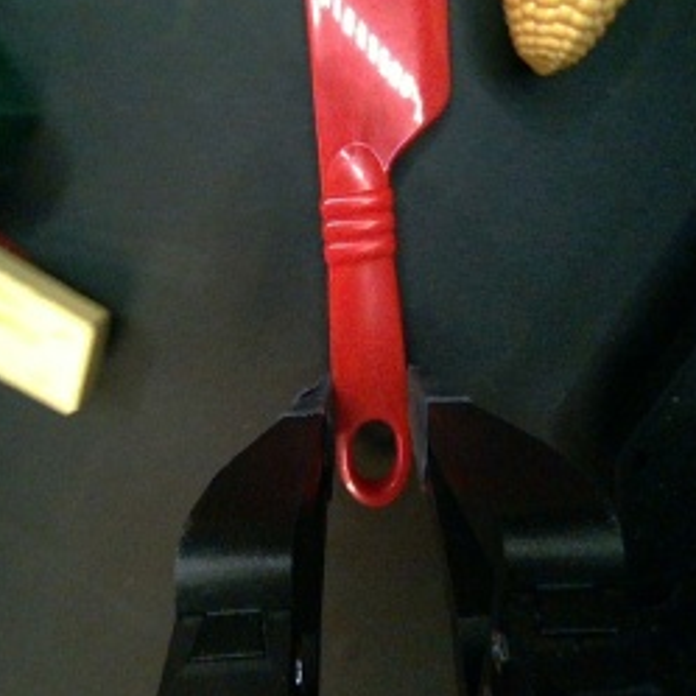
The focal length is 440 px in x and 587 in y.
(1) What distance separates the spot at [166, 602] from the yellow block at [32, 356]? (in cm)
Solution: 7.8
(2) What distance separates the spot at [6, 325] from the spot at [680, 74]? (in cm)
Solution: 18.7
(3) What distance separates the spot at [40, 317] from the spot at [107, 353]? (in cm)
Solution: 2.0
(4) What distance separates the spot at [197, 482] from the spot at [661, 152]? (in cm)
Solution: 15.4
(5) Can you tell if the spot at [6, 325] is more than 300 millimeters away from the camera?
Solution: no
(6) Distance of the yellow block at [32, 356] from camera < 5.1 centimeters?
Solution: no
